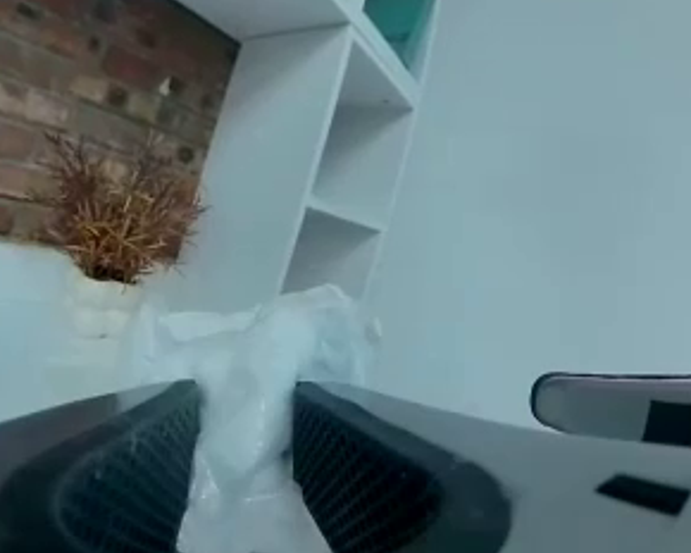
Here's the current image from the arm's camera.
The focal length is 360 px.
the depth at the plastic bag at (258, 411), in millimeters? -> 99mm, roughly.
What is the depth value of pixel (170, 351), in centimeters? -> 9.6cm or so.
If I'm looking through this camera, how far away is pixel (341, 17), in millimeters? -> 415mm.
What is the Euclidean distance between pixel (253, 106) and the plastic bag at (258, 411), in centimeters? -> About 51.2cm apart.
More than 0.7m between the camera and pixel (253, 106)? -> No
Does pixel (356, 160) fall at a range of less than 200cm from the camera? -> Yes
